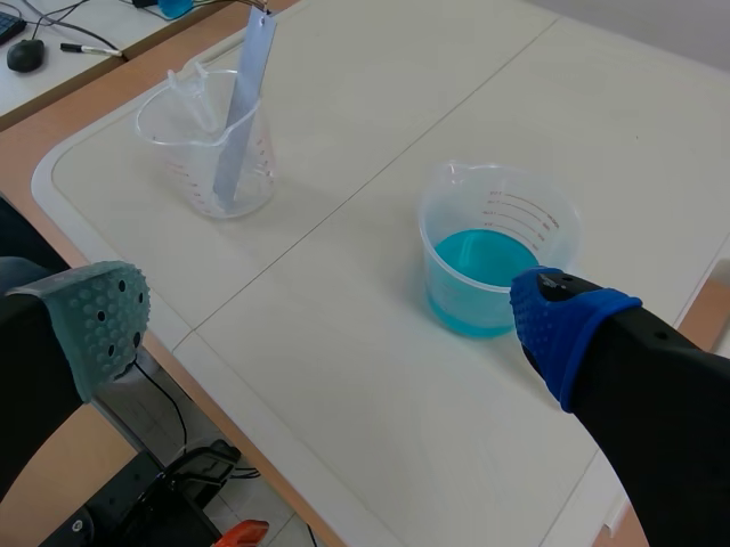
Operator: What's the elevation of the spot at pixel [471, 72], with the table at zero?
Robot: 0 mm.
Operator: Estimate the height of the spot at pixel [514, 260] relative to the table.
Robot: 21 mm.
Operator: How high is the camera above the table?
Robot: 290 mm.
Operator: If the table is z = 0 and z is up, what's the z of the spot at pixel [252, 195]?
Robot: 22 mm.
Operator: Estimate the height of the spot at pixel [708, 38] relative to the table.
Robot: 24 mm.
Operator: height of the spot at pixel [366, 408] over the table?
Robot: 0 mm.
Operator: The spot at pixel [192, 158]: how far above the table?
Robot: 80 mm.
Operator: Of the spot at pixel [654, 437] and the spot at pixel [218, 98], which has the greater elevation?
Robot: The spot at pixel [654, 437].
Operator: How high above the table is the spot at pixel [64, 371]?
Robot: 209 mm.
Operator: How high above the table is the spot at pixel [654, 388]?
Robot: 216 mm.
